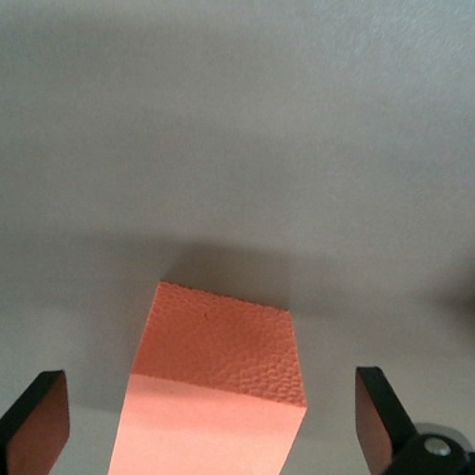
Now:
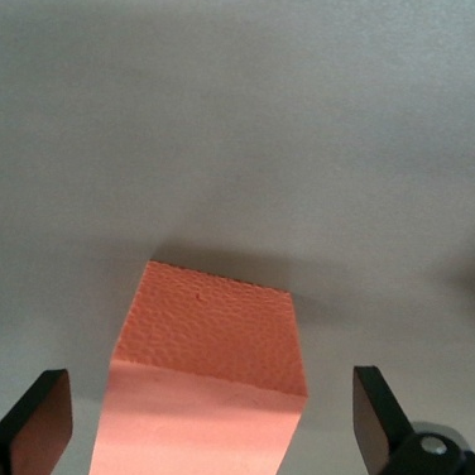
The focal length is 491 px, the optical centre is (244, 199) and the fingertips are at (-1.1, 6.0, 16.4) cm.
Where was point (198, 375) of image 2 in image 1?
[208, 388]
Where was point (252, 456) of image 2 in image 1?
[255, 462]
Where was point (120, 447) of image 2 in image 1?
[135, 455]
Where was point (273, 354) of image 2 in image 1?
[275, 369]
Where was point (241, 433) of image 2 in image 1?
[246, 441]
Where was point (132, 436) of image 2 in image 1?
[146, 445]
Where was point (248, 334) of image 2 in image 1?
[252, 350]
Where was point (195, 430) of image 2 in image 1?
[204, 438]
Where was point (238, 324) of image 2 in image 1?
[243, 340]
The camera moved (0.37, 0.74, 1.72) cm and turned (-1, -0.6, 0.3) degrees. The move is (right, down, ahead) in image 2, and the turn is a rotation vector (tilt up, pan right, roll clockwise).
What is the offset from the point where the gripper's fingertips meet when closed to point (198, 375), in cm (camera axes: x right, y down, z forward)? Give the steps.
Same point in image 1: (208, 388)
Lens distortion: small
Corrected for the turn = (208, 388) rotated by (1, 0.6, -0.3) degrees = (214, 378)
Parallax in x = 214 - 198 = 16 px
Pixels from centre = 214 - 244 = -30 px
Depth = (focal length · move right - pixels from centre · move ahead) / parallax = (491 · 0.37 - (-30) · 1.72) / 16 = (181.67 - (-51.6)) / 16 = 233.27 / 16 = 14.6 cm
Right of the camera = (x - centre x) · depth / focal length = (198 - 244) · 14.6 / 491 = -1.4 cm
Down from the camera = (y - centre y) · depth / focal length = (375 - 199) · 14.6 / 491 = 5.2 cm
From the fingertips = (right, down, depth) - fingertips = (-1.4, 5.2, 14.6) - (-1.1, 6.0, 16.4) = (-0.3, -0.8, -1.8) cm
Would closing now pinch that exact spot? yes
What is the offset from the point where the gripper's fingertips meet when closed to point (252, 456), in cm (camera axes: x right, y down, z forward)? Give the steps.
Same point in image 1: (255, 462)
Lens distortion: small
Corrected for the turn = (255, 462) rotated by (1, 0.6, -0.3) degrees = (261, 451)
Parallax in x = 261 - 252 = 9 px, too small to triangulate
Depth by eye ≈ 15.2 cm
Right of the camera ≈ 0.2 cm
Down from the camera ≈ 8.1 cm
From the fingertips = (right, down, depth) - fingertips = (0.2, 8.1, 15.2) - (-1.1, 6.0, 16.4) = (1.3, 2.1, -1.2) cm
Would closing now pinch that exact spot? no
